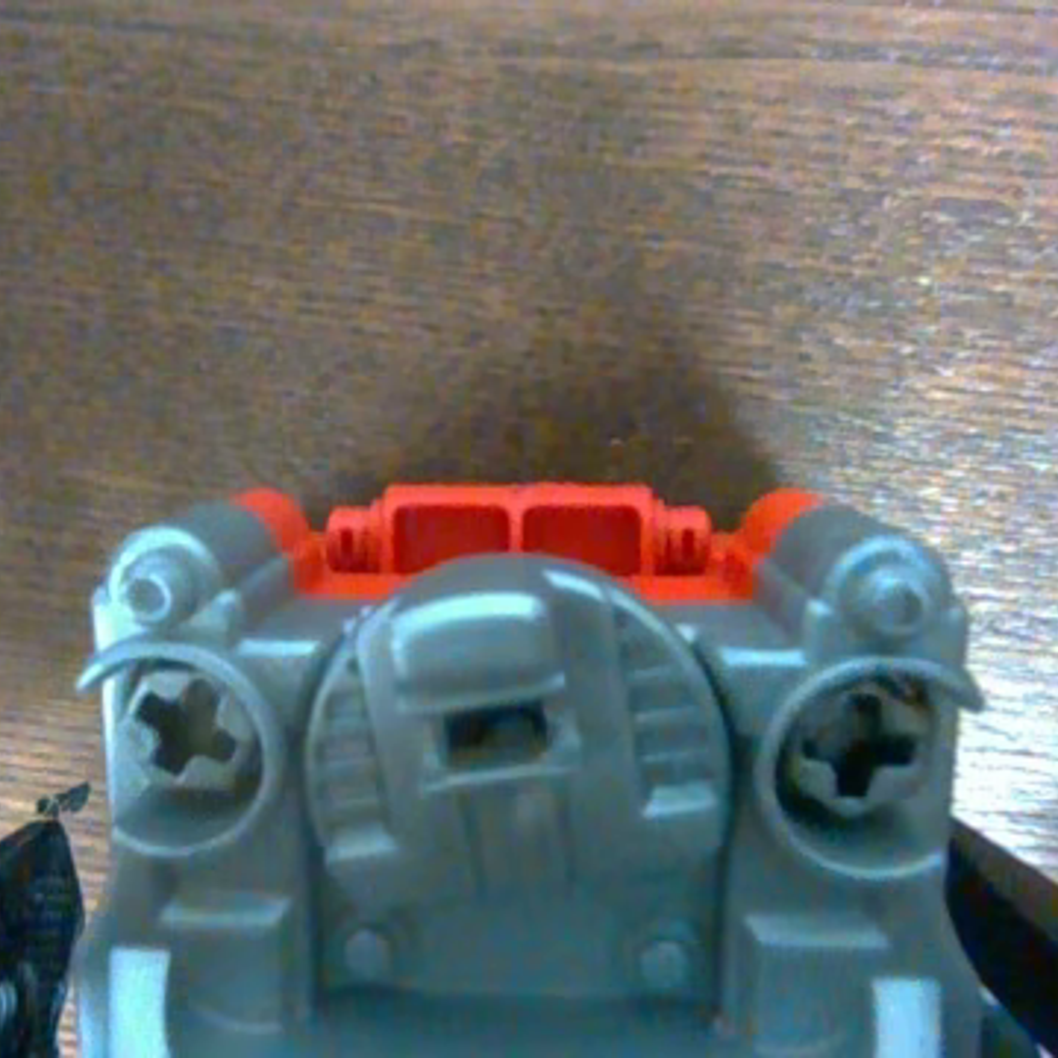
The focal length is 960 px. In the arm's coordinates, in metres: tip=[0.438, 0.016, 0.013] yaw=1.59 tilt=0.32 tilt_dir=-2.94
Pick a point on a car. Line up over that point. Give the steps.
Car: pixel (515, 768)
Spot straight below the gripper: (459, 875)
Error right in the image ≈ 0.006 m
Error up in the image ≈ 0.020 m
Image right, in the arm's axes = (cos(yaw), sin(yaw)) = (cos(1.59), sin(1.59)) = (-0.019, 1.000)
Image up, in the arm's axes = (-sin(yaw), cos(yaw)) = (-1.000, -0.019)
Move = error right · image right + error up · image up = 0.006 · (-0.019, 1.000) + 0.020 · (-1.000, -0.019) = (-0.020, 0.006) m
Target = tip + move = (0.438, 0.016) + (-0.020, 0.006) = (0.418, 0.022) m
Length of the move = √((-0.020)² + 0.006²) = 0.021 m
Lined up before moving (within 0.02 m)? 0.021 ≥ 0.02, so no
